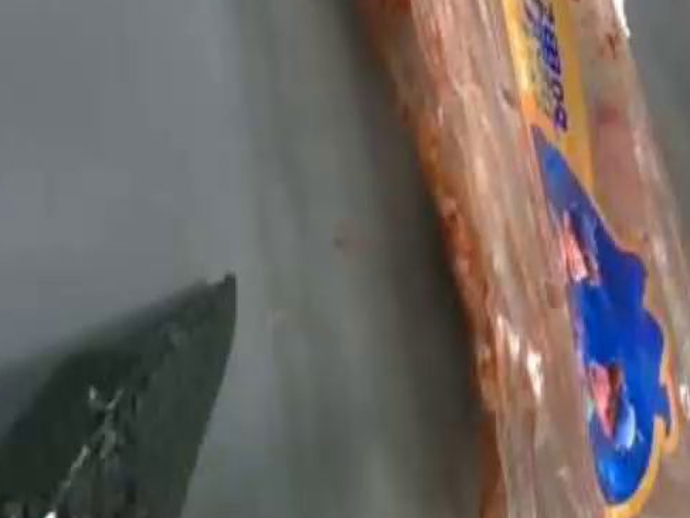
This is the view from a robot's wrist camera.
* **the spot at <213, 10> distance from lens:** 15.3 cm
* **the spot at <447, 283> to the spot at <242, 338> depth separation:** 4.3 cm
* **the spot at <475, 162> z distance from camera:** 12.9 cm
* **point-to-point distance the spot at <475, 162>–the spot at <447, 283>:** 4.6 cm
